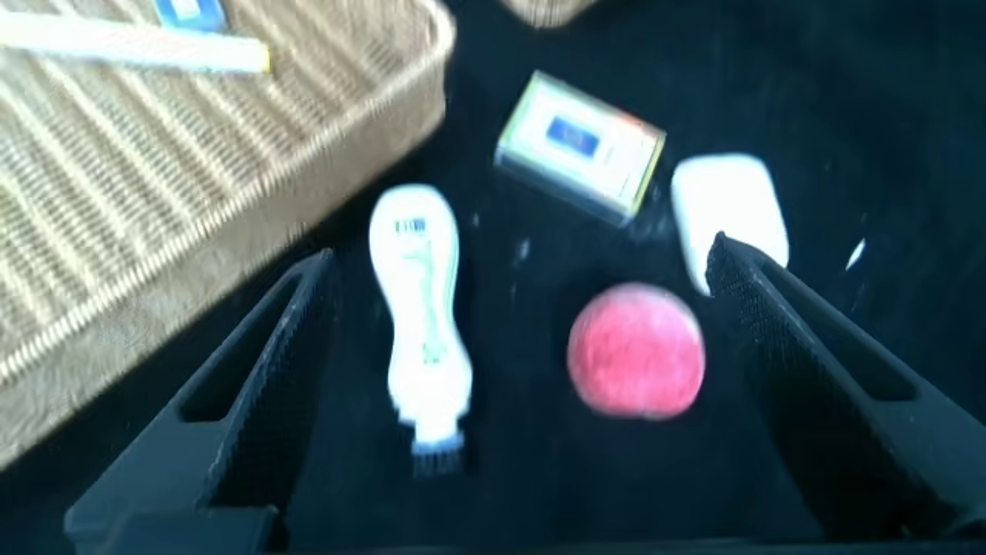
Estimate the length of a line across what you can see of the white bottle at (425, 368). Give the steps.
Actual size: about 15.0 cm
Edges: (408, 185), (436, 472)
Apparent size = sqrt((436 - 408)^2 + (472 - 185)^2) = 288 px
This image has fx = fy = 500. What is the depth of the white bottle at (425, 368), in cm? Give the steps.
Distance from the camera = focal length * actual size / apparent size = 500 * 15.0 / 288 = 26.0 cm
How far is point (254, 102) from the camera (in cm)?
30.7
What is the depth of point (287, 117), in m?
0.308
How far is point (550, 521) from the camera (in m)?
0.264
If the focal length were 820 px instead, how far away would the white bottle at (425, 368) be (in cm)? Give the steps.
Distance from the camera = focal length * actual size / apparent size = 820 * 15.0 / 288 = 42.7 cm
